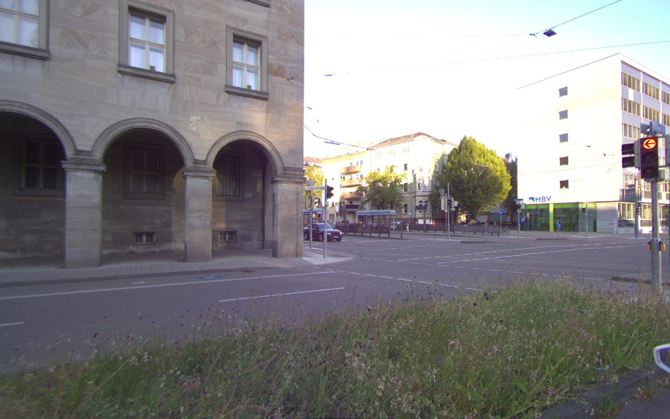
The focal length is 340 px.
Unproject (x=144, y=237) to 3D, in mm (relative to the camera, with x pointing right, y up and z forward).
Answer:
(-8675, -1107, 15463)

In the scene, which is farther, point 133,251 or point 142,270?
point 133,251

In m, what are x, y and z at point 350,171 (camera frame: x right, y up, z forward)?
(2.96, 8.63, 75.60)

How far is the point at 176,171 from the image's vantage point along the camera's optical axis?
52.1 ft

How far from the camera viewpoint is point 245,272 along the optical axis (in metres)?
11.1

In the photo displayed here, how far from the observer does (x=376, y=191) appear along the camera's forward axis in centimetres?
6356

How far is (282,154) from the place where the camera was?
14.9 m

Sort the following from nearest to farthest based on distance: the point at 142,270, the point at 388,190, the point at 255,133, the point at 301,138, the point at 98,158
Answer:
the point at 142,270 < the point at 98,158 < the point at 255,133 < the point at 301,138 < the point at 388,190

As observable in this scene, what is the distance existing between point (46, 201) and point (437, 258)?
16050 mm

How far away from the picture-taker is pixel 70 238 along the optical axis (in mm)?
11203

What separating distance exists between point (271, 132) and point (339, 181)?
64.0m

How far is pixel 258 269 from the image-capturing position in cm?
1185

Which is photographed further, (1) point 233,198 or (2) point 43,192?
(1) point 233,198

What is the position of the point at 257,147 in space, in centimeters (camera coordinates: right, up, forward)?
(-350, 272, 1503)

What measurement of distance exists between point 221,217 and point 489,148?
52.2 meters

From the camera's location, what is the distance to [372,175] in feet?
209

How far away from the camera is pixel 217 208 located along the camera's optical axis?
16.8m

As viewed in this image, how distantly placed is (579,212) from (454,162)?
18699mm

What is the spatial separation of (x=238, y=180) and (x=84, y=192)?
691 centimetres

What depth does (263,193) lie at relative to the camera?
1786cm

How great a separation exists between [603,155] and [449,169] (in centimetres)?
2042

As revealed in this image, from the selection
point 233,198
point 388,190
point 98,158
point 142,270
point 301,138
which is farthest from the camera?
point 388,190

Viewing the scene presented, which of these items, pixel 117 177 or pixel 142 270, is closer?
pixel 142 270
